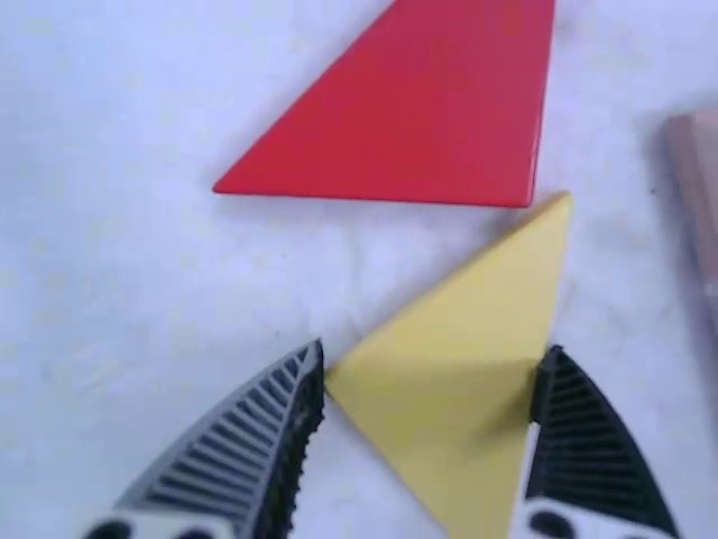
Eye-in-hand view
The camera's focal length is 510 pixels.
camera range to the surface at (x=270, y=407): 10 cm
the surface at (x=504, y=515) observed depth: 13 cm
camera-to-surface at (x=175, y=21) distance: 13 cm
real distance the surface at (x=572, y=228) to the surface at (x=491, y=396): 5 cm
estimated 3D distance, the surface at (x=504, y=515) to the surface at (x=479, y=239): 7 cm
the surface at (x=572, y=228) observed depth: 13 cm
